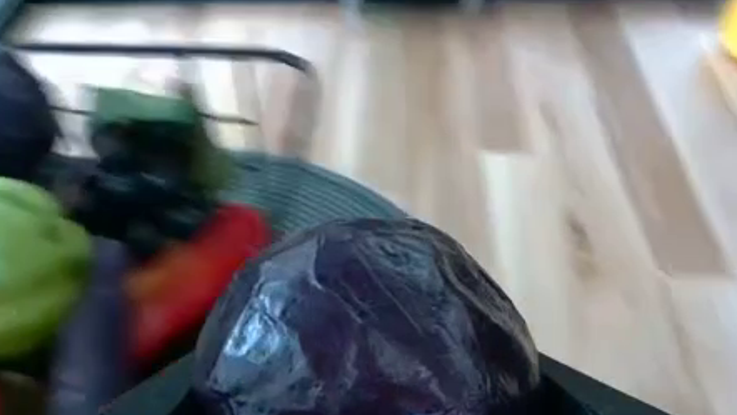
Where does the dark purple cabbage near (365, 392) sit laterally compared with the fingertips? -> 0.5 cm left
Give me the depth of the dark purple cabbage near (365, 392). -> 7.5 cm
